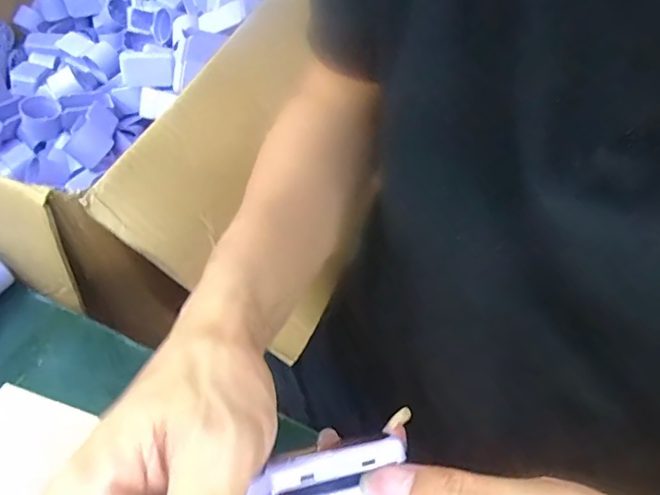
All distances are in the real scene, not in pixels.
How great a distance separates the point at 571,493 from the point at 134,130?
53.3 cm

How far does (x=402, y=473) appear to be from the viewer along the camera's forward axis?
0.187m

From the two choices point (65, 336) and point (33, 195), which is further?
point (65, 336)

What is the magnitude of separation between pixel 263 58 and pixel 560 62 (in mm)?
308

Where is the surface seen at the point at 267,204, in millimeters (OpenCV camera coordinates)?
(-37, -25, 284)

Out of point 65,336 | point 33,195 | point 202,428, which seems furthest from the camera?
point 65,336

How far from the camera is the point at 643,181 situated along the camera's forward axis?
0.733ft

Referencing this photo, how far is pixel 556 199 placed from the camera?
25.7cm

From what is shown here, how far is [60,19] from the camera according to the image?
751 mm

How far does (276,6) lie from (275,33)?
0.027 metres

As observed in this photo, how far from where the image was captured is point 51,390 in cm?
34.5

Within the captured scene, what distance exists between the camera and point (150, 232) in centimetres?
34.4

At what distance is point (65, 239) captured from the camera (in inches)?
13.95

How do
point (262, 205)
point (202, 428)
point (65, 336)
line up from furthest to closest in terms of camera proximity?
1. point (65, 336)
2. point (262, 205)
3. point (202, 428)

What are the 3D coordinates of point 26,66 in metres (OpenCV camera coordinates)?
(-0.380, -0.227, 0.591)

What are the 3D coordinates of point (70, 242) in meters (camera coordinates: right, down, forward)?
(-0.195, -0.004, 0.358)

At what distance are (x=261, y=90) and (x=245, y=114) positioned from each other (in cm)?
3.2

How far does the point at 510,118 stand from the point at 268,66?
289 mm

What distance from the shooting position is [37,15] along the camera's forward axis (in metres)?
0.749

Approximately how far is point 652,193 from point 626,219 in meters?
0.018

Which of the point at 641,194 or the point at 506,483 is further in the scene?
the point at 641,194

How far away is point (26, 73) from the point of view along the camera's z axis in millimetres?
586

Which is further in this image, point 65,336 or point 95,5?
point 95,5
